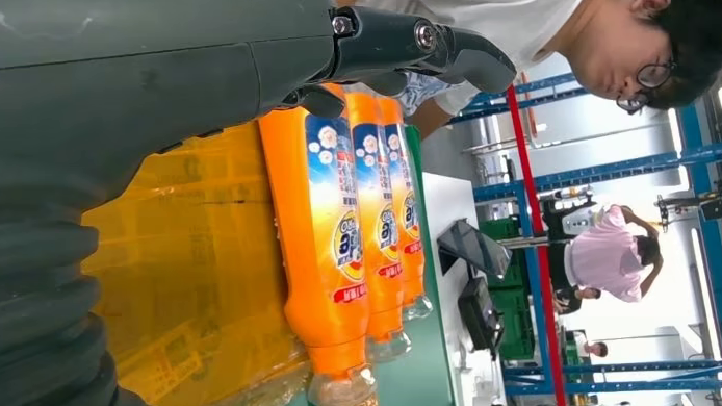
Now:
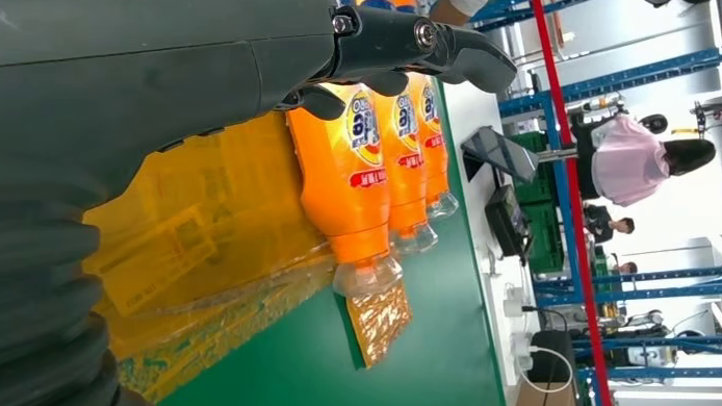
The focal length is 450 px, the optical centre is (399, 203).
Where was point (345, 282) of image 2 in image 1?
[321, 393]
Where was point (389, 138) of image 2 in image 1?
[371, 250]
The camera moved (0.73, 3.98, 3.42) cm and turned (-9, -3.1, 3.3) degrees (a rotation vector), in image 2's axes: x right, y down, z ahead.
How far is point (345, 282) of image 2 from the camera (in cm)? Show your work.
Match in image 1: (321, 393)
Lens distortion: small
With the camera's turn undone = (321, 393) rotated by (9, 3.1, -3.3) degrees = (358, 316)
Shift in y = 316 − 282 = 34 px
Pixels from centre = 316 − 203 = 113 px
Depth = (focal length × move down − pixels from centre × move ahead) / shift = (450 × 3.98 − 113 × 3.42) / 34 = (1791 − 386.46) / 34 = 1404.54 / 34 = 41.3 cm
